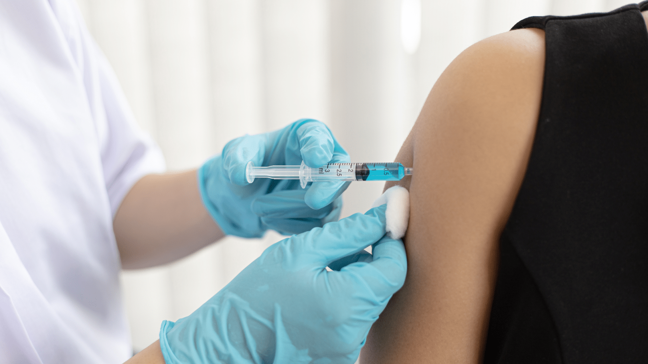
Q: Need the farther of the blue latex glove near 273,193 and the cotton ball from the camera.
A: blue latex glove
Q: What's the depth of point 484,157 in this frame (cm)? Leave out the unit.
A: 22.8
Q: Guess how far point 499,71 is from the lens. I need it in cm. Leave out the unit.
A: 23.1
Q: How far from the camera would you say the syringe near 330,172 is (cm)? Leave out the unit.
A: 30.0
